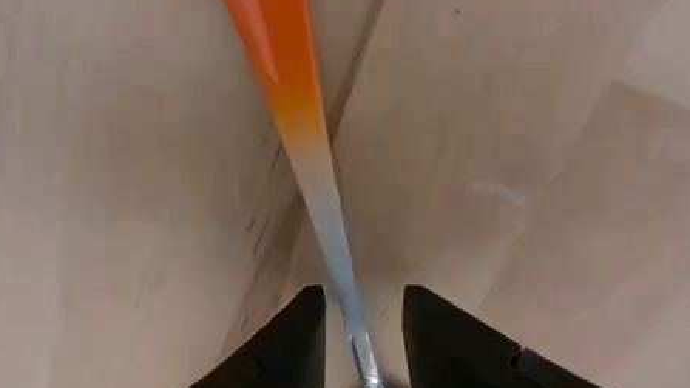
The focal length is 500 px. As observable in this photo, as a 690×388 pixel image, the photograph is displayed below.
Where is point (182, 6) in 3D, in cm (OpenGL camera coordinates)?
(-2.7, 3.2, -8.5)

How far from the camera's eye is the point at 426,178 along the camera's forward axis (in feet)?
0.34

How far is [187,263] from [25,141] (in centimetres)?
3.8

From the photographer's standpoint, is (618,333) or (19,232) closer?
(19,232)

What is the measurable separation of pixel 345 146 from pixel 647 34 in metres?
0.06

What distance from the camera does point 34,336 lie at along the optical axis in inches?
4.31

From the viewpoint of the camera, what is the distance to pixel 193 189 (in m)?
0.10

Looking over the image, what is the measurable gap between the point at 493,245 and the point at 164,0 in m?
0.08

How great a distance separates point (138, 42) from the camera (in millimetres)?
87

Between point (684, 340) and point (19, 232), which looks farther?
point (684, 340)

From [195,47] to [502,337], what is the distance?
0.233 ft

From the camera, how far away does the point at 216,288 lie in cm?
10.8

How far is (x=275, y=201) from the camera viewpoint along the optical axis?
101mm

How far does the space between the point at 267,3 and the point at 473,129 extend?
44mm

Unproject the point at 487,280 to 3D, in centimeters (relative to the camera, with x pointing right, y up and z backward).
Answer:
(3.2, -2.0, -11.4)

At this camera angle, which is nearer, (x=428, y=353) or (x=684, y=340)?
(x=428, y=353)

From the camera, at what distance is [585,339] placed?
0.12 metres

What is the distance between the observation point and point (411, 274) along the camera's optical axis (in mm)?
111

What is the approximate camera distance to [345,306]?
112 millimetres

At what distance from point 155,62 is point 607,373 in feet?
0.42

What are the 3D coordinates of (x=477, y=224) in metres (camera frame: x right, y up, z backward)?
(0.028, -0.007, -0.107)
